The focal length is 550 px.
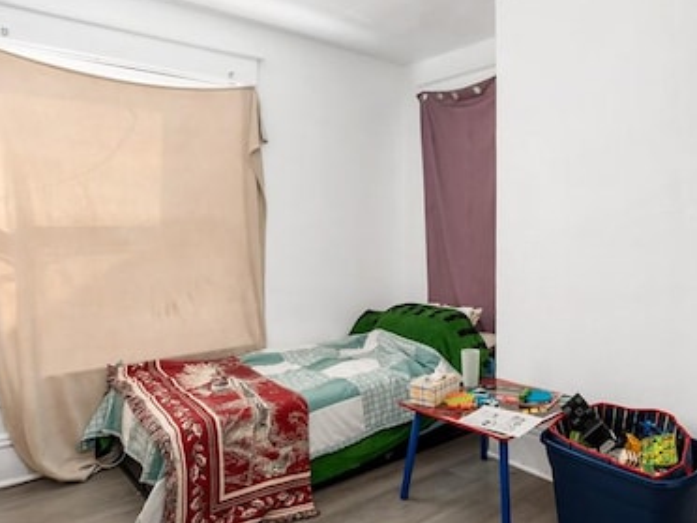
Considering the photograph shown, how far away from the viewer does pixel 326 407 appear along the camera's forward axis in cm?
268

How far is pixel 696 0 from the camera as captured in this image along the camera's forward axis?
195 centimetres

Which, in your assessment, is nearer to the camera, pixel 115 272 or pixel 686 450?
pixel 686 450

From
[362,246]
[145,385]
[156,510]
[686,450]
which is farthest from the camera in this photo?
[362,246]

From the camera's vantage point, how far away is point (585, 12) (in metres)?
2.37

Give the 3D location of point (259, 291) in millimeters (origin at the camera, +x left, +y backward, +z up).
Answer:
(523, -3534, -179)

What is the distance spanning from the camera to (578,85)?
2420 mm

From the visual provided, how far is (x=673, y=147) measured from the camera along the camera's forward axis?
2.06 metres

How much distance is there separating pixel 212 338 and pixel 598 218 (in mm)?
2246

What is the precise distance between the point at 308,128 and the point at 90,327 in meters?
1.73

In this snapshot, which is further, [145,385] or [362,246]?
[362,246]

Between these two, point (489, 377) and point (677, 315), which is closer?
point (677, 315)

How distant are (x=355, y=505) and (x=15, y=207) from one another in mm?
2106

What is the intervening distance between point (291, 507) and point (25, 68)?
2.38 meters

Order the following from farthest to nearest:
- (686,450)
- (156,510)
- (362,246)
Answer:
(362,246) > (156,510) > (686,450)

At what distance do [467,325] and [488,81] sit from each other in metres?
1.54

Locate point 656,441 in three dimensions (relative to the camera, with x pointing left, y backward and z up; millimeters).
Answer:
(-1172, -1964, -686)

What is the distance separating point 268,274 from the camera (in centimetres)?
362

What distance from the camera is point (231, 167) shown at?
3.42 m

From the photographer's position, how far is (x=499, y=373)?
2.94 meters

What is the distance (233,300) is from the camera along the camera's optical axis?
11.3 feet

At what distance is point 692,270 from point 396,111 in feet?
8.56

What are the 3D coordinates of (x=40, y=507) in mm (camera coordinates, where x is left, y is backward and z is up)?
(1333, -2739, -1081)
